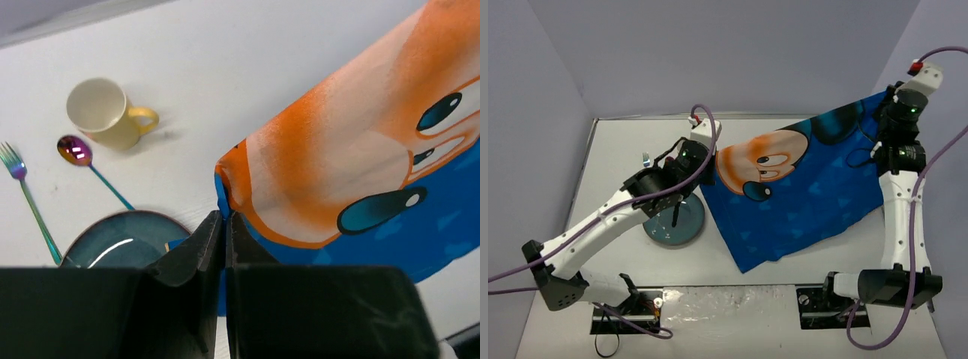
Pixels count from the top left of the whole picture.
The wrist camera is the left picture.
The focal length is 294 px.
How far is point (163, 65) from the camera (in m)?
0.51
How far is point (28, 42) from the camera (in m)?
0.51
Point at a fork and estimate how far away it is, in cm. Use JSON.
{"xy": [23, 186], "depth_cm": 45.1}
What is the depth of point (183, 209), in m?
0.45
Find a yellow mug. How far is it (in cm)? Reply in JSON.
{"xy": [101, 111], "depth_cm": 40.9}
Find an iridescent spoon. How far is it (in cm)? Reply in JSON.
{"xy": [75, 150], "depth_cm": 44.5}
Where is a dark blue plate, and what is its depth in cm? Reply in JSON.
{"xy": [121, 241], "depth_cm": 42.5}
